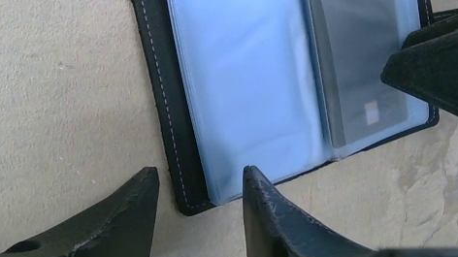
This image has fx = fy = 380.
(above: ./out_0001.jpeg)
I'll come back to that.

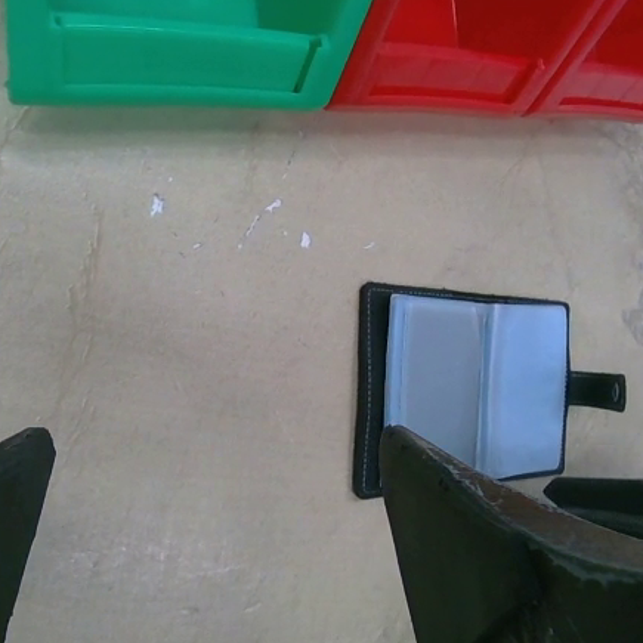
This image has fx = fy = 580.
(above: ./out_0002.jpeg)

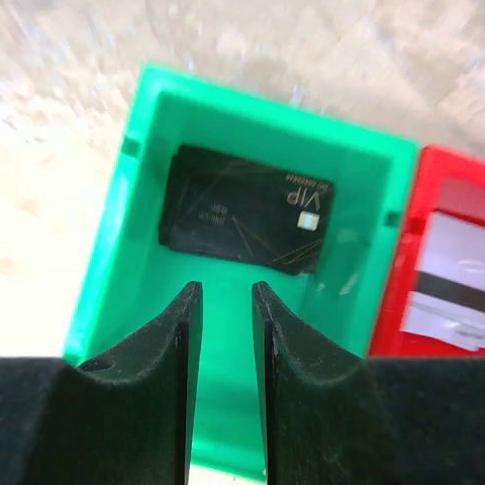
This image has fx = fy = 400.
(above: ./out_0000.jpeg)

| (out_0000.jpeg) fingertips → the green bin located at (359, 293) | 57 mm |
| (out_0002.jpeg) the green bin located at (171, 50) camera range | 188 mm |
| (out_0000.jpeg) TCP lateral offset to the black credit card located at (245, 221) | 10 mm right |
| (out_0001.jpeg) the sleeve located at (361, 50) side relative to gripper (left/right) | right |
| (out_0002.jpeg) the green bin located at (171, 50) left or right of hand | left |
